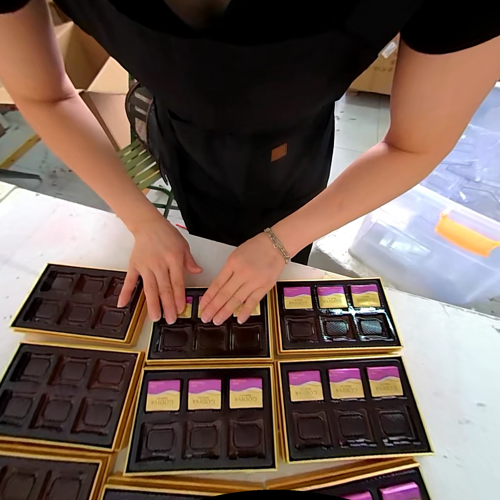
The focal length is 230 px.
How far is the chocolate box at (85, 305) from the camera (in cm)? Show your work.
Edge pixels: (25, 299), (144, 317)
Real size ≈ 17.5 cm
Apparent size = sqrt((144 - 25)^2 + (317 - 299)^2) = 120 px
Distance from the camera = focal length * real size / apparent size = 230 * 17.5 / 120 = 33.5 cm
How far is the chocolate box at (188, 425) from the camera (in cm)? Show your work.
Edge pixels: (134, 420), (273, 420)
Real size ≈ 16.3 cm
Apparent size = 273 - 134 = 139 px
Distance from the camera = focal length * real size / apparent size = 230 * 16.3 / 139 = 27.0 cm
